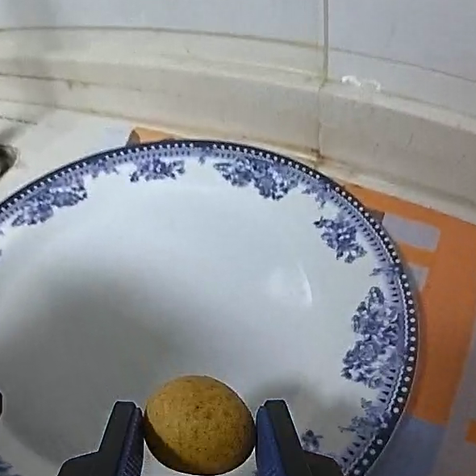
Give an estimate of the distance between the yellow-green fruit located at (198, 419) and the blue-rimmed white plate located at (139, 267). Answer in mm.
Best guess: 122 millimetres.
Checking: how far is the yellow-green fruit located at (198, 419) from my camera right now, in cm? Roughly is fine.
Roughly 11 centimetres from the viewpoint.
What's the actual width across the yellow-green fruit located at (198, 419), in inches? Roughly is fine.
Somewhere near 1 inch.
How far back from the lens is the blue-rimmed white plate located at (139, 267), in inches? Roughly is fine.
Roughly 9 inches from the viewpoint.
